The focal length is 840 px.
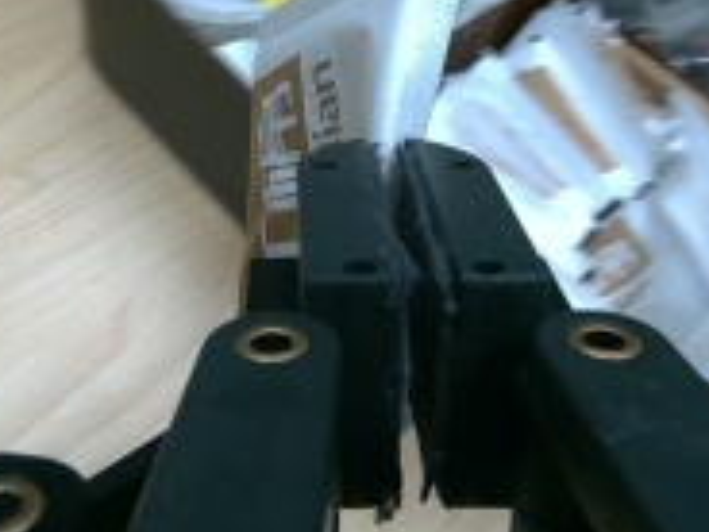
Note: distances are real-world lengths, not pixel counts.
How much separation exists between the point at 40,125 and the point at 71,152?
1.6 centimetres

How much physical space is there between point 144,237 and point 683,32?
0.187m

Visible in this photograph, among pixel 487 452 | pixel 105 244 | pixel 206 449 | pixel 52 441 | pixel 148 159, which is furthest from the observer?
pixel 148 159

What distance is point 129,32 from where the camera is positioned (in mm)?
255

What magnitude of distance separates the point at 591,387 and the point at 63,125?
0.246 meters

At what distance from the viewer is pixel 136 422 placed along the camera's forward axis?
0.752 ft

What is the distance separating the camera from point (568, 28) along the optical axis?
0.270 metres

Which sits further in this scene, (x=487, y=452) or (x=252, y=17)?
(x=252, y=17)

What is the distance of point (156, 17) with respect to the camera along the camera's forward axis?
9.33 inches

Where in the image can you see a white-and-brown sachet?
(360,79)

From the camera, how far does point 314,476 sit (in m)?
0.062

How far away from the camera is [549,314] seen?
8.5cm

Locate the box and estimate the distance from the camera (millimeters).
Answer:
[148,63], 258 millimeters

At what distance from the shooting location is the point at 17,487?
6.3 centimetres

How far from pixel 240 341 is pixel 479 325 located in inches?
0.94

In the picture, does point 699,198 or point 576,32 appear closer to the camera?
point 699,198

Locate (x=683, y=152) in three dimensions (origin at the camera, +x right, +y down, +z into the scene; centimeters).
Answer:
(9.6, -3.3, 24.5)

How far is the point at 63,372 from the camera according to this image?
23.3 cm

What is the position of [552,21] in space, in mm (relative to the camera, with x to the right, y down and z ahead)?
(65, -80, 274)
